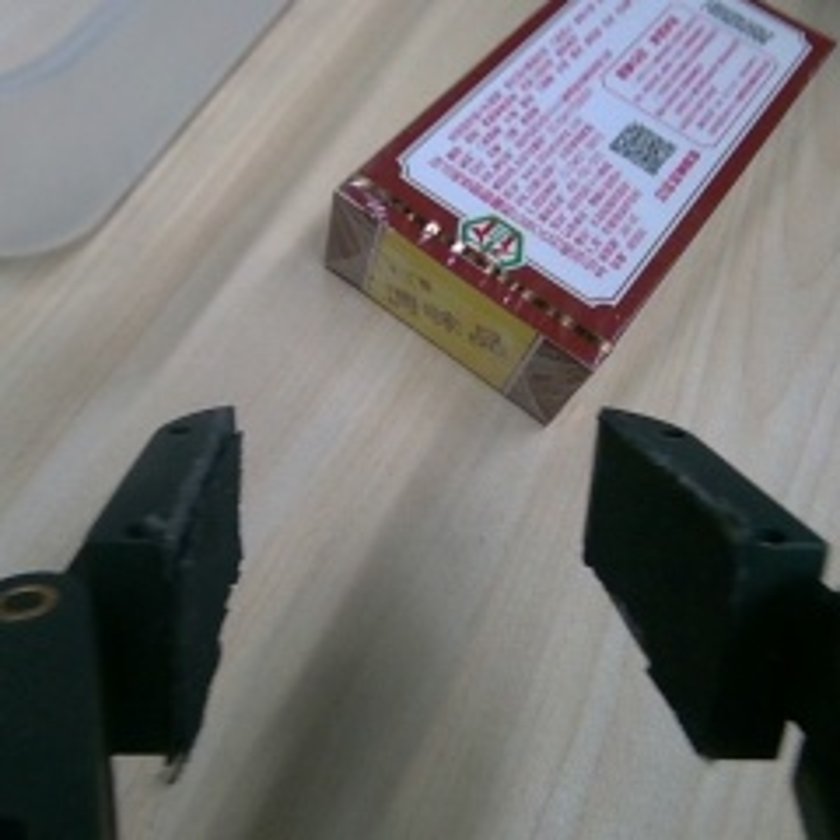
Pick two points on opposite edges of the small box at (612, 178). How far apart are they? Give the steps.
Actual span ~ 5.5 cm
Opposite edges: (470, 74), (690, 235)
Span in pixels = sqrt((690 - 470)**2 + (235 - 74)**2) = 273 px
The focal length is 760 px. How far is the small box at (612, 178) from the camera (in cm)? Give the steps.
Distance from the camera = focal length * actual span / span in pixels = 760 * 5.5 / 273 = 15.3 cm
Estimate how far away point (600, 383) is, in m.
0.158
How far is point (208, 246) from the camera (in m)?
0.162
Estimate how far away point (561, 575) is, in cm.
14.0
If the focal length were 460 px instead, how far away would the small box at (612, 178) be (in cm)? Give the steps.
Distance from the camera = focal length * actual span / span in pixels = 460 * 5.5 / 273 = 9.3 cm
